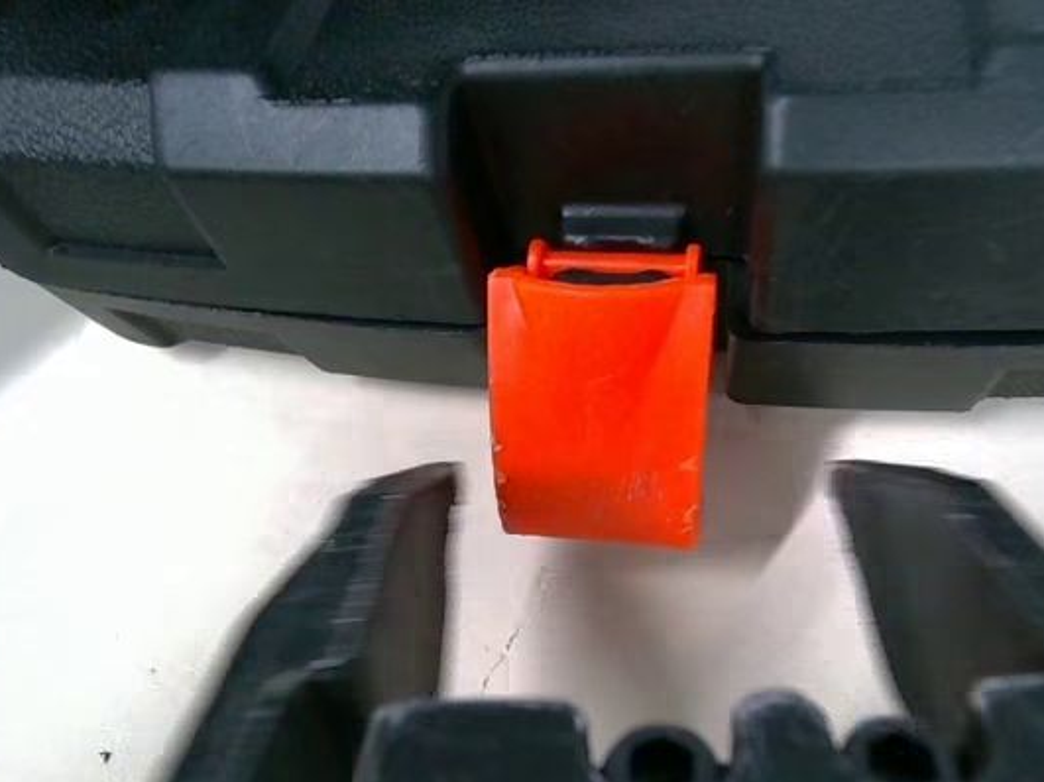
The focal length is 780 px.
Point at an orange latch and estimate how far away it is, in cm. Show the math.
Location: (600, 403)
Edge pixels: (589, 539), (606, 221)
Size in the image = √((606 - 589)² + (539 - 221)²) = 318 px
Physical size ≈ 3.8 cm
Distance = focal length · physical size / size in the image = 780 · 3.8 / 318 = 9.3 cm
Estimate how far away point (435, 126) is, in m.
0.079
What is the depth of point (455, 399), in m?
0.137
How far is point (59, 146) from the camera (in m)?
0.091
